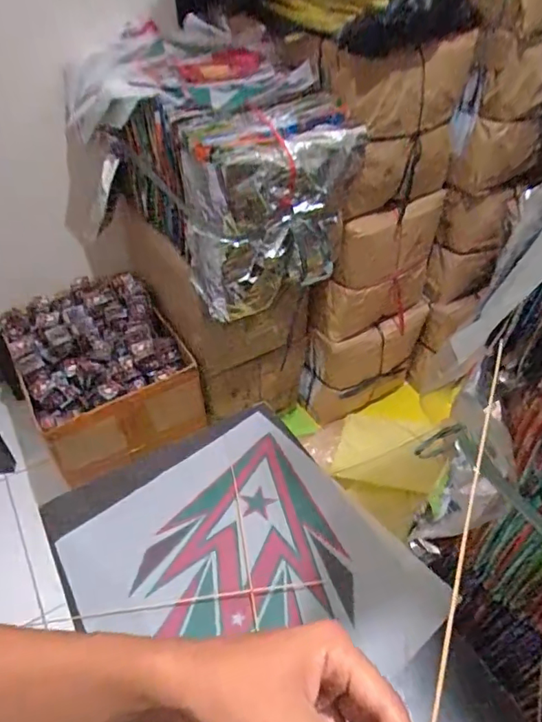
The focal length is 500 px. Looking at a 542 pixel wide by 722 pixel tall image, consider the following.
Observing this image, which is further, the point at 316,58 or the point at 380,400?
the point at 380,400

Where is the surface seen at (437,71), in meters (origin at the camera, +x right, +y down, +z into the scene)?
(0.388, -0.678, 1.175)

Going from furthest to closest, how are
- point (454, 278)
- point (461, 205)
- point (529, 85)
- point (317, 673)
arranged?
point (454, 278) → point (461, 205) → point (529, 85) → point (317, 673)

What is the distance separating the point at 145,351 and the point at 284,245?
530 mm

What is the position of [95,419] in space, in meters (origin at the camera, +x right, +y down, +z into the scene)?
(-0.460, 0.154, 1.317)

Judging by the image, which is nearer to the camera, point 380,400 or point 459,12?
point 459,12

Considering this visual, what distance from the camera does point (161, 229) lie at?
1.366 m

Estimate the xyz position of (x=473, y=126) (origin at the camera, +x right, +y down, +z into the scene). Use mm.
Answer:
(542, -629, 1346)

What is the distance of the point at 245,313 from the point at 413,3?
733mm

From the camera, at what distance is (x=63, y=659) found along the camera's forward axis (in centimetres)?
29.0

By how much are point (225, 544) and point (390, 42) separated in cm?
102.6

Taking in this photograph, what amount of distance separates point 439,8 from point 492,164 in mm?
455

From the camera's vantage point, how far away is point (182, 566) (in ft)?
2.266

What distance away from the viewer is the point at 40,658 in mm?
293

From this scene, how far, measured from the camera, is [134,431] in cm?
140.1

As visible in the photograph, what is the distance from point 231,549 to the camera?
70.2cm

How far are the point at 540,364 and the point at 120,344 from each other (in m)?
1.170

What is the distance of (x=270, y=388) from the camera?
5.664ft

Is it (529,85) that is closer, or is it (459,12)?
(459,12)

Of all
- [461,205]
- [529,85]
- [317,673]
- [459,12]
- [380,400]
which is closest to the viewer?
[317,673]

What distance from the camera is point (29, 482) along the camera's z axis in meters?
1.688

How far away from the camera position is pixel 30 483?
1.686m

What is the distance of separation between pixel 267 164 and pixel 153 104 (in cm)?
27.2
